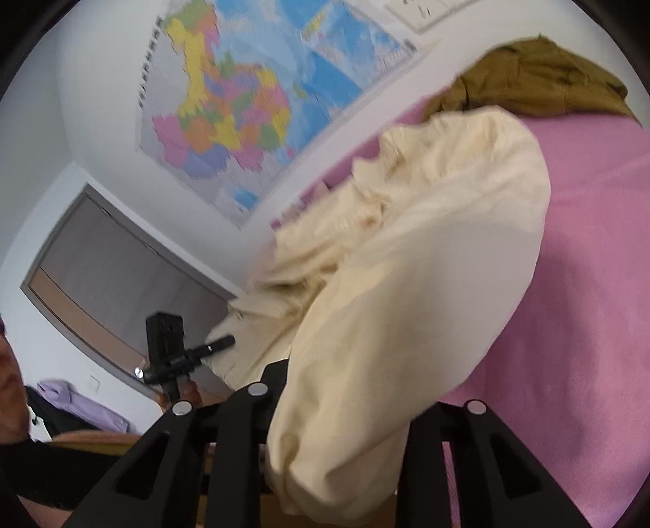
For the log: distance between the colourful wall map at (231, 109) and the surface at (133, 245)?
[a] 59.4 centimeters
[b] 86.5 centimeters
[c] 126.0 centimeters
c
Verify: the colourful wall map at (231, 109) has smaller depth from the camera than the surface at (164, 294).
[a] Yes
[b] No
a
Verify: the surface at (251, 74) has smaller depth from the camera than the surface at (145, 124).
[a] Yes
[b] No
a
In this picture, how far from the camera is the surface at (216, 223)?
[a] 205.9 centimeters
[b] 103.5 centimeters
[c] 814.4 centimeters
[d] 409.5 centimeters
b
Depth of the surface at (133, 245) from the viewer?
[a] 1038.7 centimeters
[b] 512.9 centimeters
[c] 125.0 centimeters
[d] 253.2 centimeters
c
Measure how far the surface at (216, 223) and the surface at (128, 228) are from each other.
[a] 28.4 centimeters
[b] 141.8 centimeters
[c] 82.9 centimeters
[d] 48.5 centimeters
c
